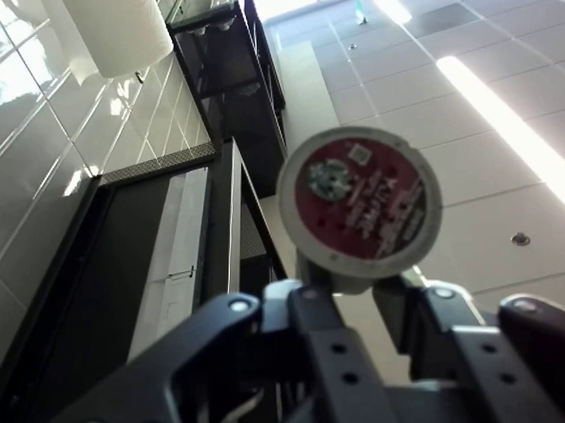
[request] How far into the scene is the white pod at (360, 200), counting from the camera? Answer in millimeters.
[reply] 137mm
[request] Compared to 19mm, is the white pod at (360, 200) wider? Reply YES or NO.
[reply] YES
